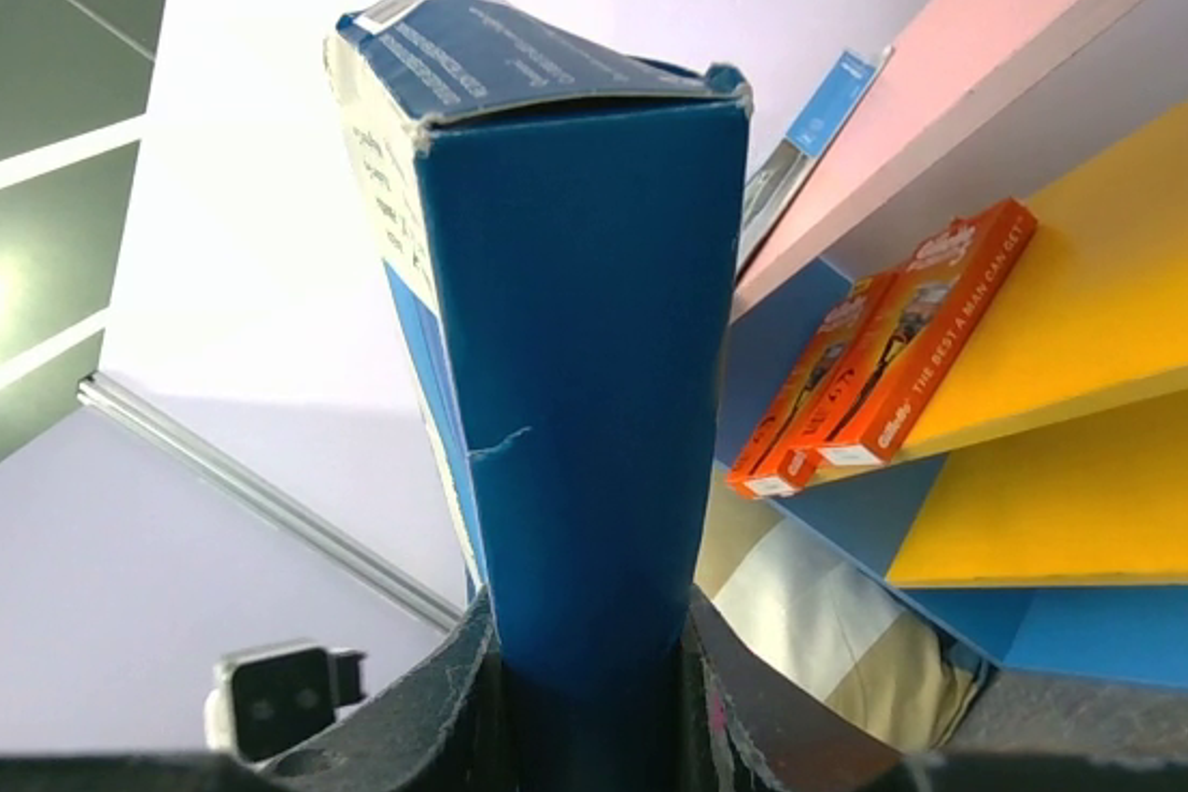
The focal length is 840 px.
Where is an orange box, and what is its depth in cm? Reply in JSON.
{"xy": [861, 418], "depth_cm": 48.4}
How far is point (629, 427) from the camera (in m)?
0.086
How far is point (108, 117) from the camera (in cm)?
240.0
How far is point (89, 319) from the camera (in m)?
2.874
